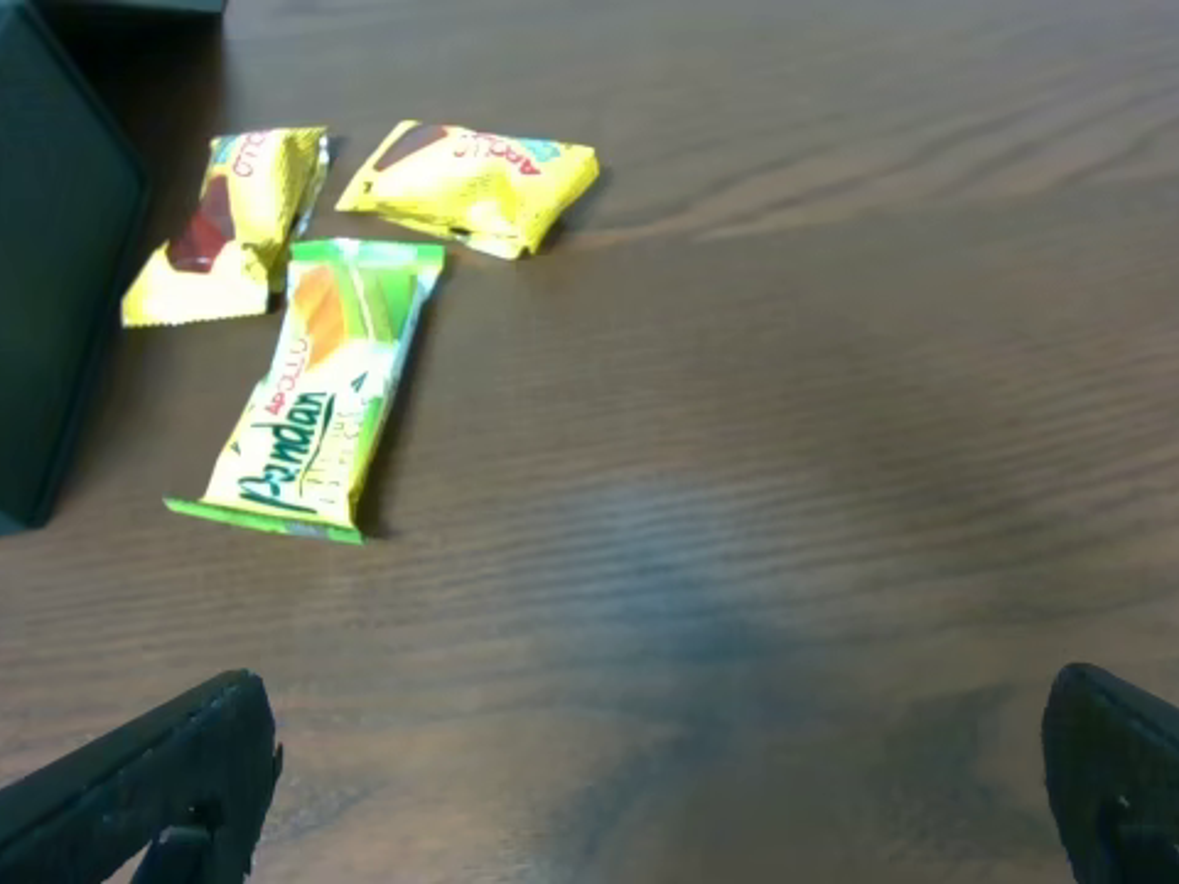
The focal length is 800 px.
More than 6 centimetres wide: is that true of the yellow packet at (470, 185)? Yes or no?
No
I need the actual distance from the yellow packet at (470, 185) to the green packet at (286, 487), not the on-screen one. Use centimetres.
About 13.2 centimetres
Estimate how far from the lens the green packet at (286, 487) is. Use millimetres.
About 228 millimetres
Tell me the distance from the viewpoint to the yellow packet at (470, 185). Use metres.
About 0.294 metres
